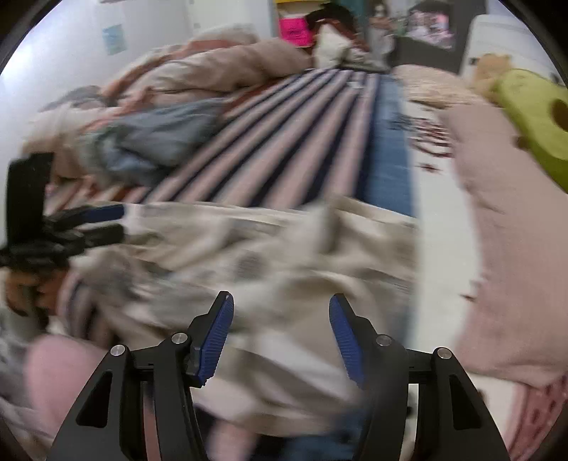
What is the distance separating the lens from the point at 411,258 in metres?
0.209

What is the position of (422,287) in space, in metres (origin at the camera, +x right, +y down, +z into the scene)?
(0.149, 0.048, 0.187)

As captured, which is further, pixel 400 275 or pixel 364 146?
pixel 364 146

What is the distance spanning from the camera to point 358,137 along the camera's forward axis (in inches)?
15.06

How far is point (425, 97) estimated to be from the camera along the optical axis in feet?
1.580

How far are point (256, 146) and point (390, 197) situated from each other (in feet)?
0.850

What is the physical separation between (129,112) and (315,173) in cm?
45.7

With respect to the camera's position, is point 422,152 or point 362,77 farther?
point 362,77

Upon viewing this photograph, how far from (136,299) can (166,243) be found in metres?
0.081

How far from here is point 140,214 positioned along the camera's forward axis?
296mm

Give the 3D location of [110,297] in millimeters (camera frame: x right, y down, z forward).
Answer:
(-205, 69, 203)

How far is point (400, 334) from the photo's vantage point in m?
0.164

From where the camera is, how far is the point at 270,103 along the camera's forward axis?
562 mm

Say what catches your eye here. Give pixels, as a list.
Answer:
- pants (284,249)

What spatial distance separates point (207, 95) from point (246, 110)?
0.231 meters

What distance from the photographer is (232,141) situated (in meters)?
0.420

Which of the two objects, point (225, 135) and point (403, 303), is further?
point (225, 135)

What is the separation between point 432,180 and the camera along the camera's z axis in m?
0.282
